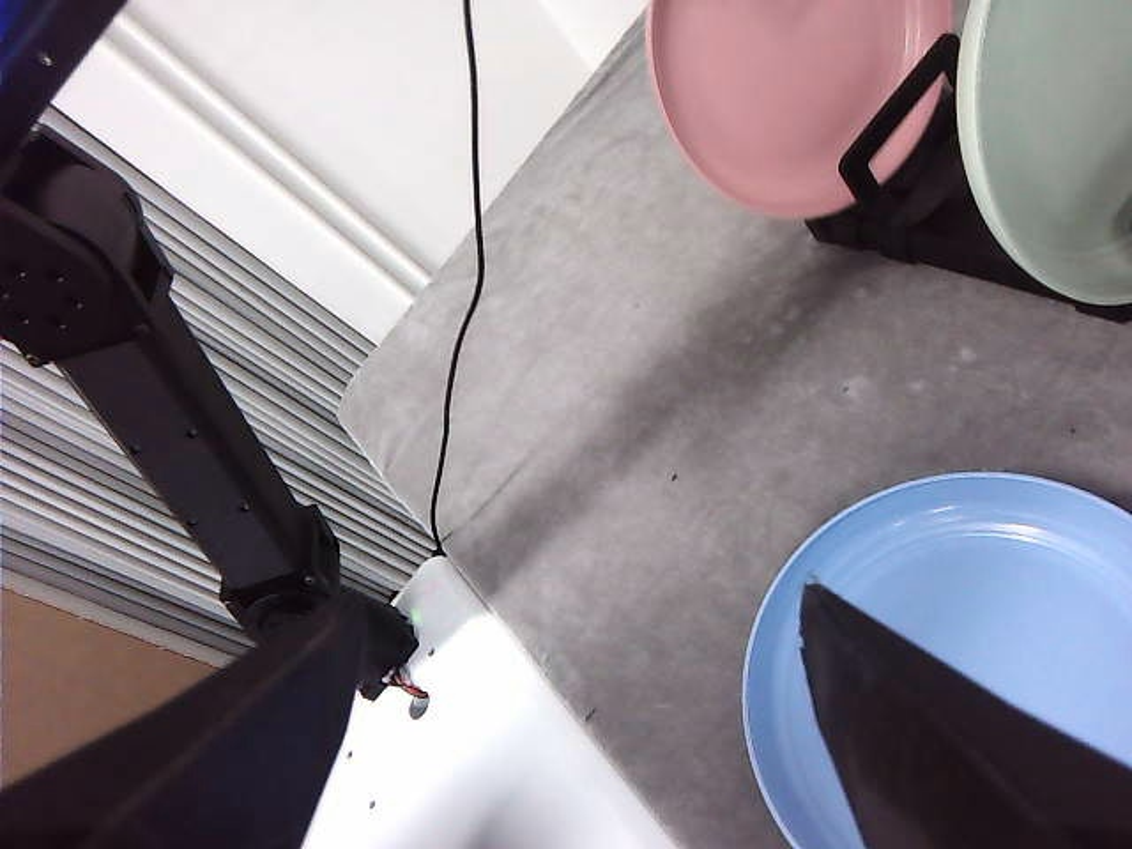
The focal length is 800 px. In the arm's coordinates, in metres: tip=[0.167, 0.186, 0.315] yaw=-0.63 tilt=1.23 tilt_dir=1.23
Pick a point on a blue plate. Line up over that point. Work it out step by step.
Blue plate: pixel (1000, 570)
Going straight down, the gripper lands: below the picture
Error right in the picture ≈ 0.026 m
Error up in the picture ≈ 0.140 m
Picture right, in the arm's axes = (cos(yaw), sin(yaw)) = (cos(-0.63), sin(-0.63)) = (0.808, -0.589)
Picture up, in the arm's axes = (-sin(yaw), cos(yaw)) = (0.589, 0.808)
Move = error right × picture right + error up × picture up = 0.026 × (0.808, -0.589) + 0.140 × (0.589, 0.808) = (0.103, 0.098) m
New position = tip + move = (0.167, 0.186) + (0.103, 0.098) = (0.270, 0.284) m
Distance to move = √(0.103² + 0.098²) = 0.142 m
Lined up already (within 0.02 m)? 0.142 ≥ 0.02, so no
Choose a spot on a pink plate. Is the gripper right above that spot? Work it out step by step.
Pink plate: pixel (768, 84)
Going straight down, the gripper lands: below the picture
Error right in the picture ≈ 0.025 m
Error up in the picture ≈ 0.416 m
Picture right, in the arm's axes = (cos(yaw), sin(yaw)) = (cos(-0.63), sin(-0.63)) = (0.808, -0.589)
Picture up, in the arm's axes = (-sin(yaw), cos(yaw)) = (0.589, 0.808)
Move = error right × picture right + error up × picture up = 0.025 × (0.808, -0.589) + 0.416 × (0.589, 0.808) = (0.265, 0.321) m
New position = tip + move = (0.167, 0.186) + (0.265, 0.321) = (0.432, 0.507) m
Distance to move = √(0.265² + 0.321²) = 0.416 m
Lined up (within 0.02 m)? 0.416 ≥ 0.02, so no
